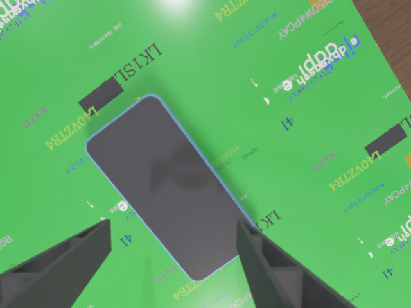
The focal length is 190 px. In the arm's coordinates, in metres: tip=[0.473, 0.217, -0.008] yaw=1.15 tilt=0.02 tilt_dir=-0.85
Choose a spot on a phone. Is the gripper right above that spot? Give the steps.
Phone: pixel (169, 186)
Spot straight below the gripper: (182, 202)
Gap right in the image ≈ -0.010 m
Gap up in the image ≈ 0.013 m
Image right, in the arm's axes = (cos(yaw), sin(yaw)) = (cos(1.15), sin(1.15)) = (0.408, 0.913)
Image up, in the arm's axes = (-sin(yaw), cos(yaw)) = (-0.913, 0.408)
Move = gap right * image right + gap up * image up = -0.010 * (0.408, 0.913) + 0.013 * (-0.913, 0.408) = (-0.016, -0.004) m
New position = tip + move = (0.473, 0.217) + (-0.016, -0.004) = (0.457, 0.213) m
Length of the move = sqrt((-0.016)^2 + (-0.004)^2) = 0.016 m
Lined up (within 0.02 m)? 0.016 < 0.02, so yes
